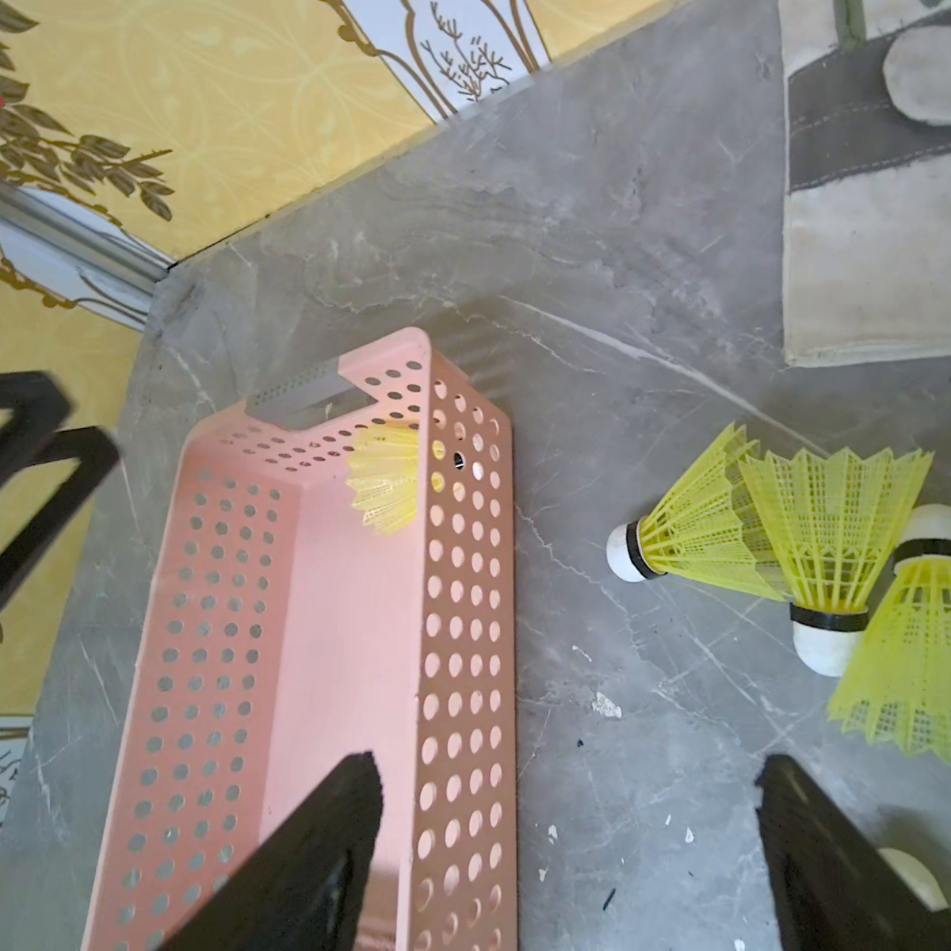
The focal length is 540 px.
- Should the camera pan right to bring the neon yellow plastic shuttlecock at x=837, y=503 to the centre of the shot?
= yes
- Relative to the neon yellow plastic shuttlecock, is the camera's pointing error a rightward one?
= no
